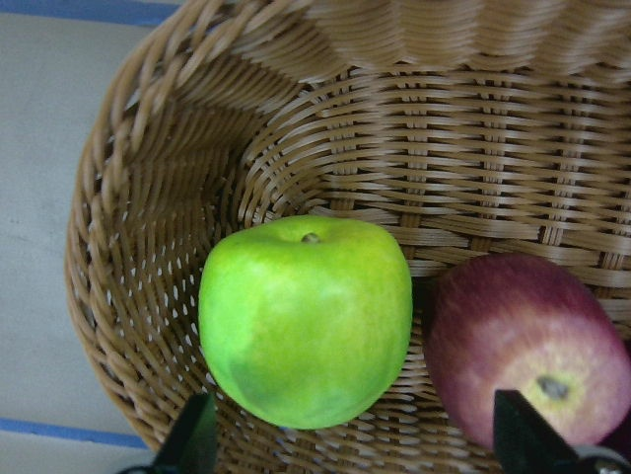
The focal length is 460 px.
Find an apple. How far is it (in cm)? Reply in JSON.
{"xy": [306, 295], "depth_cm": 15.5}
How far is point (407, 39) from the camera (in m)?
0.173
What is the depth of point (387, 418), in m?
0.235
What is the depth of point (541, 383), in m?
0.161
